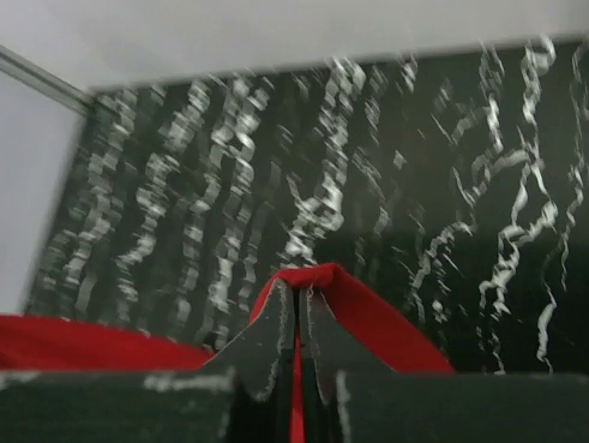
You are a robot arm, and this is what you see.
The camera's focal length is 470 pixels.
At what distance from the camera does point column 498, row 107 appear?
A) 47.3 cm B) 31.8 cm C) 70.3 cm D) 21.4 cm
A
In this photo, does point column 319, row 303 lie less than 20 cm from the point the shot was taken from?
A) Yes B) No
A
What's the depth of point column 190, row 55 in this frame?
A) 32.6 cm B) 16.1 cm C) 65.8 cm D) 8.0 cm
C
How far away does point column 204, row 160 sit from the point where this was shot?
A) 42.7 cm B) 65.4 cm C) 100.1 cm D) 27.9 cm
B
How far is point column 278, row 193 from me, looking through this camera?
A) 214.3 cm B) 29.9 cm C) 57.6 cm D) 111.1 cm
C
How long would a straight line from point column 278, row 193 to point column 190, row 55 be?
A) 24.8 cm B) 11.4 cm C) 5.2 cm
A
